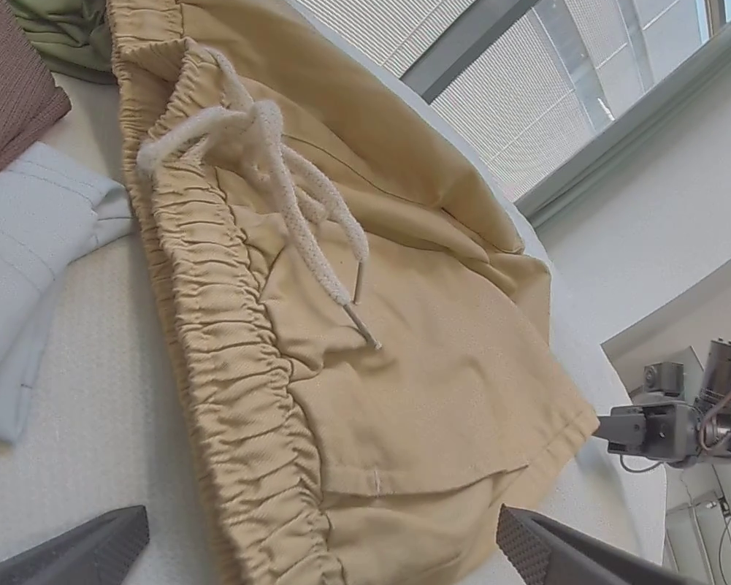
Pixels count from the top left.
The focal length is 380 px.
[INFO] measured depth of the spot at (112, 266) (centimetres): 9.7
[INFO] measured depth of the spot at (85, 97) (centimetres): 12.8
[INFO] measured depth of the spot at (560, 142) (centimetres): 186.6
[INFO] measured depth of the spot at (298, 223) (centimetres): 13.3
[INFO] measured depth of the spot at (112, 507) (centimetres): 6.2
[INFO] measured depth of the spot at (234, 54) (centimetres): 14.6
